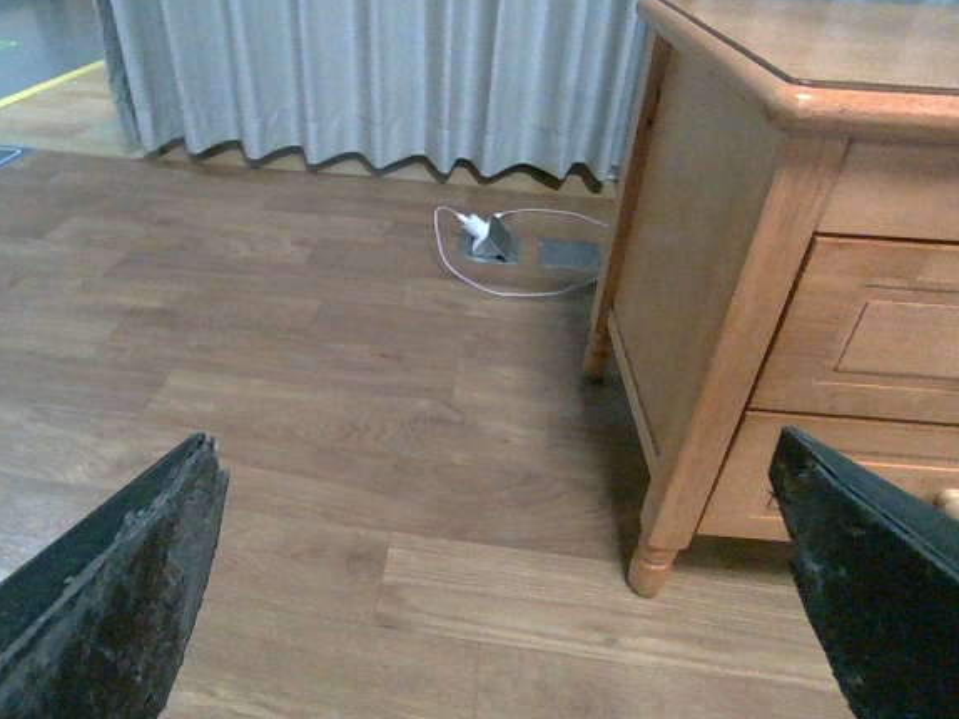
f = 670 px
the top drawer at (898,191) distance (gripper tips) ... 0.432 metres
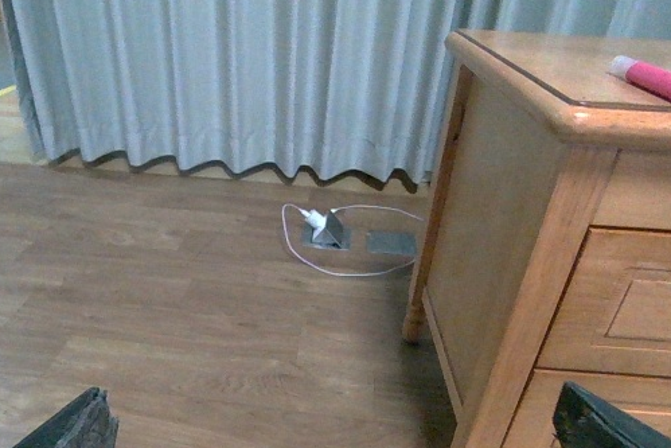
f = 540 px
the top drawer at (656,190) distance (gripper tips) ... 0.429 metres
